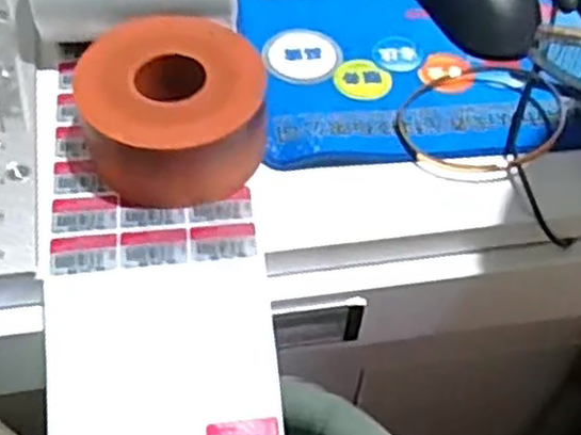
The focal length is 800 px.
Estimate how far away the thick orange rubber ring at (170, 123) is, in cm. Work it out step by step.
Endpoints: (72, 92), (266, 92)
True size ≈ 10.6 cm
Size in the image = 266 - 72 = 194 px
Depth = focal length · true size / size in the image = 800 · 10.6 / 194 = 43.7 cm
